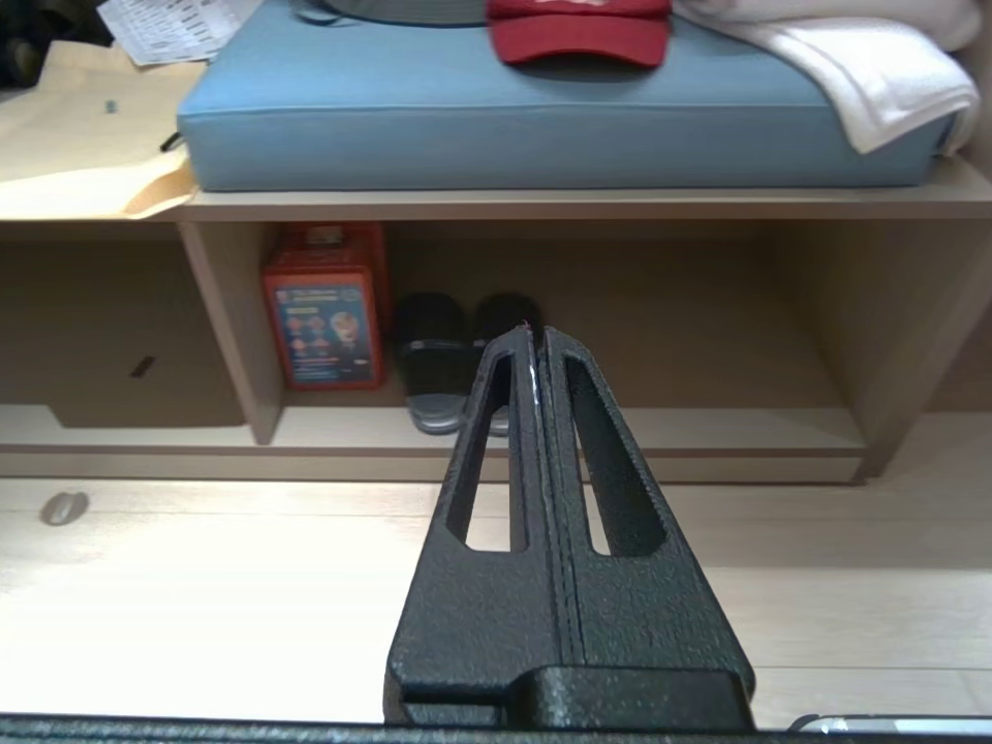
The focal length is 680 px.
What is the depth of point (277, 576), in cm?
83.0
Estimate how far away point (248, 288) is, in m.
0.799
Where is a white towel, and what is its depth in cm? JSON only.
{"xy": [958, 32], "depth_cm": 67.5}
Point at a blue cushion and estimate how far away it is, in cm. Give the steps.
Position in the image: (347, 106)
Endpoints: (188, 96), (819, 91)
Apparent span = √((819 − 188)² + (96 − 91)²) = 631 px
Physical span ≈ 57.8 cm
Depth = focal length × physical span ÷ apparent span = 680 × 57.8 ÷ 631 = 62.3 cm
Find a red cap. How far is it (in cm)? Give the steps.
Position in the image: (572, 34)
Endpoints: (490, 33), (668, 33)
Apparent span = 668 − 490 = 178 px
Physical span ≈ 17.3 cm
Depth = focal length × physical span ÷ apparent span = 680 × 17.3 ÷ 178 = 66.1 cm
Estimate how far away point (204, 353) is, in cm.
101.2
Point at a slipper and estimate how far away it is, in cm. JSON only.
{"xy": [435, 354], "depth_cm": 95.7}
